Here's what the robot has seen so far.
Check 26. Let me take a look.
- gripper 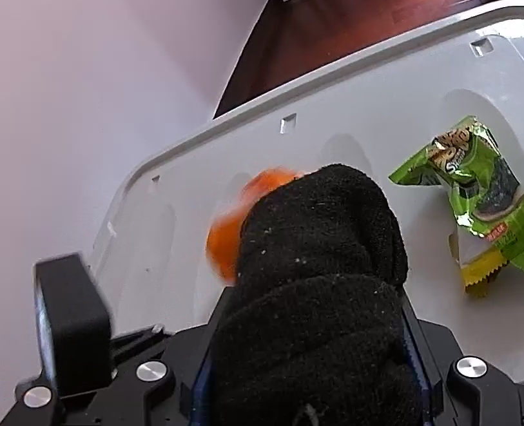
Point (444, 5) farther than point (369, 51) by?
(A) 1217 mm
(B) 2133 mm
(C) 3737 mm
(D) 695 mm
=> (D)
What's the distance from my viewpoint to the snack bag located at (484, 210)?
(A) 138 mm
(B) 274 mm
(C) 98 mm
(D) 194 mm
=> (D)
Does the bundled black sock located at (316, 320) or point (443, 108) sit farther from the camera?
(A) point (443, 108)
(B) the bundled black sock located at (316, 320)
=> (A)
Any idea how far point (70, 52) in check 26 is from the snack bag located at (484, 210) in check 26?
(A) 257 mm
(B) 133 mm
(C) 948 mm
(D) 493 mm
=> (C)
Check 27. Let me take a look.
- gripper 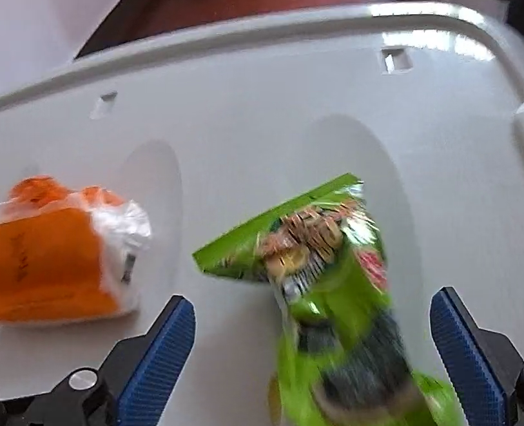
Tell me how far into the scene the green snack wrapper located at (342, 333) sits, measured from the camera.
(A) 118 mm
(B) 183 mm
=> (A)
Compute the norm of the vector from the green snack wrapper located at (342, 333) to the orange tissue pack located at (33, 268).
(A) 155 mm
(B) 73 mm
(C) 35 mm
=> (A)
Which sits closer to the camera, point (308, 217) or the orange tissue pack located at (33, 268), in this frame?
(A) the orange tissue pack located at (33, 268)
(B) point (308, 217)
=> (B)
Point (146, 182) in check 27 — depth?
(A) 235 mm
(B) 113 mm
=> (A)
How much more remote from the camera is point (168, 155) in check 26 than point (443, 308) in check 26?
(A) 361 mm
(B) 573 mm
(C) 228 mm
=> (A)
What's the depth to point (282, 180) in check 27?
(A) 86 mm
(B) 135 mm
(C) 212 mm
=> (C)
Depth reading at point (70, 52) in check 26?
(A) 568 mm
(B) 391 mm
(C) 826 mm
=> (C)
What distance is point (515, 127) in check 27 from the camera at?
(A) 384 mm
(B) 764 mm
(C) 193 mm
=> (C)
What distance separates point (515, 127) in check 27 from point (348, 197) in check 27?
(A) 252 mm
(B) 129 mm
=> (B)
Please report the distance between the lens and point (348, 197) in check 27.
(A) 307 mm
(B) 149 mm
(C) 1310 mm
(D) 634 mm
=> (B)
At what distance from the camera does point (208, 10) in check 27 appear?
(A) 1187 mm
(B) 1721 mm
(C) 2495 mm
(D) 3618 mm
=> (A)
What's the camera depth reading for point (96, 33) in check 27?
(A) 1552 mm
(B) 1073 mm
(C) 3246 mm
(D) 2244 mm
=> (B)
